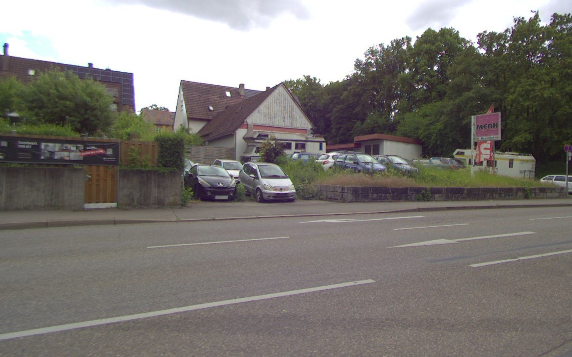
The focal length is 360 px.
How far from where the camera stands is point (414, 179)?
17920 millimetres

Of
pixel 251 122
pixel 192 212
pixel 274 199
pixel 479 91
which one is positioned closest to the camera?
pixel 192 212

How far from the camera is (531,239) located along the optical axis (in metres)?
7.83

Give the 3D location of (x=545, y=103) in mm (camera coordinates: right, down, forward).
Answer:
(24293, -6769, 32722)

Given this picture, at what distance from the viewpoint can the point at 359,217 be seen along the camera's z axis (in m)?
10.9

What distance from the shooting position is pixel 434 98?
4540 cm

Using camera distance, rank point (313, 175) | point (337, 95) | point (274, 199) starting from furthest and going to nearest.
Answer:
point (337, 95) → point (313, 175) → point (274, 199)

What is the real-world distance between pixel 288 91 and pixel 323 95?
27.5m

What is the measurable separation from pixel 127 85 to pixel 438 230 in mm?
43524

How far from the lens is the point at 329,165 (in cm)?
2012

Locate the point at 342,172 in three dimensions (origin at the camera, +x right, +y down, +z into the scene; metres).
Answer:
(2.65, -0.27, 16.81)

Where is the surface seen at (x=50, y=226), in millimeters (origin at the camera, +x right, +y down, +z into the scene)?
(-5264, 1035, 8404)

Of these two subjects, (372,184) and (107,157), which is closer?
(107,157)

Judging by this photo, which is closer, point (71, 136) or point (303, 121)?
point (71, 136)

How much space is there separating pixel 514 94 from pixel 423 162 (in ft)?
62.5

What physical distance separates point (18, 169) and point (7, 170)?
0.25 metres

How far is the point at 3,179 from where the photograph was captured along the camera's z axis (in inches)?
422

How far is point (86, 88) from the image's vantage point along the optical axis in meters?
20.4

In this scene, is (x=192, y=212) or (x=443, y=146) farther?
(x=443, y=146)

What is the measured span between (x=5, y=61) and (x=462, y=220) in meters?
46.2

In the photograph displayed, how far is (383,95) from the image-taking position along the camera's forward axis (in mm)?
57840

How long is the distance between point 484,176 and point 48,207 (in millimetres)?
19991

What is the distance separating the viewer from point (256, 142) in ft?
94.3
